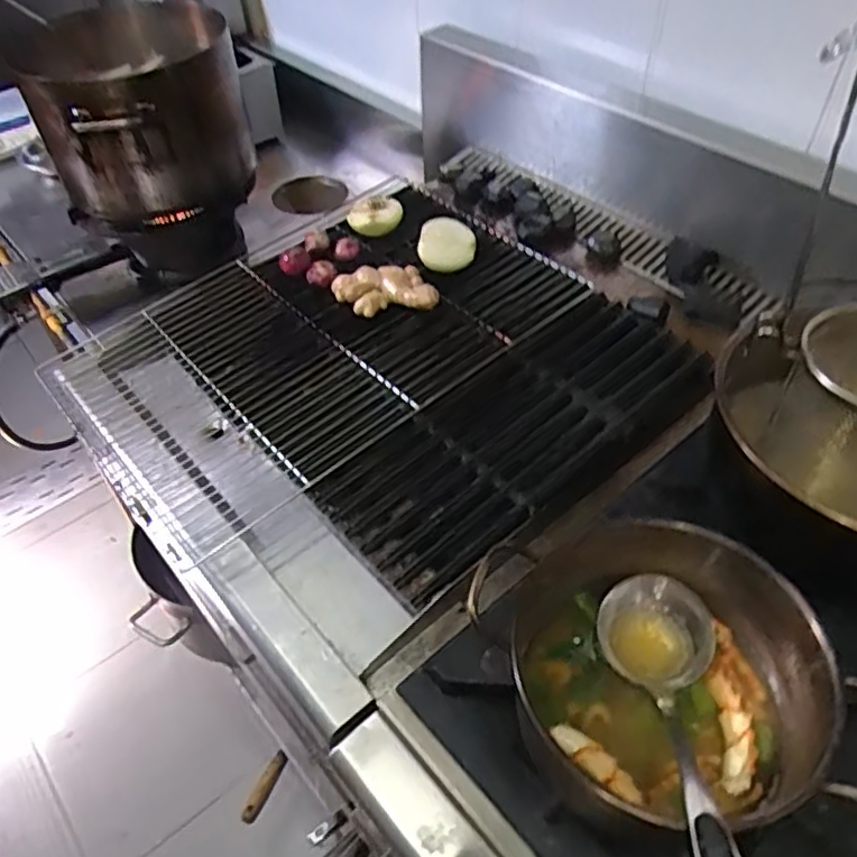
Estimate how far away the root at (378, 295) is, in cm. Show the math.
Opposite edges: (335, 298), (432, 285)
Actual span ≈ 12.6 cm
Apparent span = √((432 - 335)² + (298 - 285)²) = 98 px
Focal length ≈ 690 px
Distance from the camera = focal length × actual span / apparent span = 690 × 12.6 / 98 = 88.7 cm
